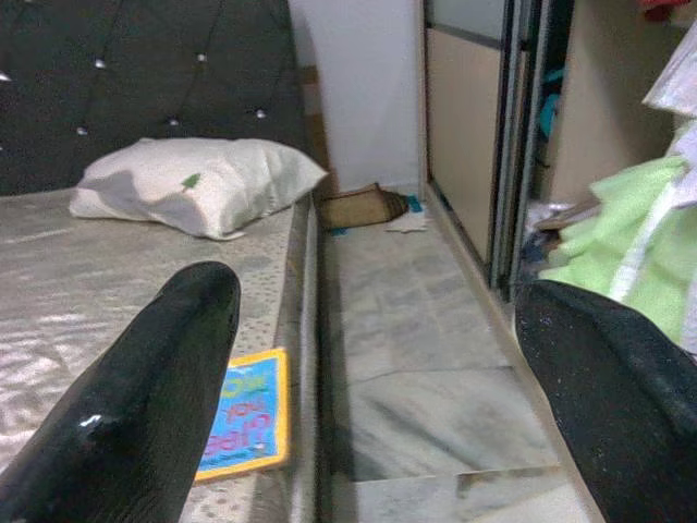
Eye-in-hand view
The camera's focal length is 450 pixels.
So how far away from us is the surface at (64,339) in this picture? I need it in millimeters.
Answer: approximately 763 mm
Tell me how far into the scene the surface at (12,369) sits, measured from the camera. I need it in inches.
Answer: approximately 28 in
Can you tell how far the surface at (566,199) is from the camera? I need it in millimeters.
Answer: approximately 1130 mm
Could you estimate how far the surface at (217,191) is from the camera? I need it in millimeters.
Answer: approximately 992 mm
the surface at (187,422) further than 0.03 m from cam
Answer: yes
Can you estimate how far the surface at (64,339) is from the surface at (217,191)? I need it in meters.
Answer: approximately 0.42 m
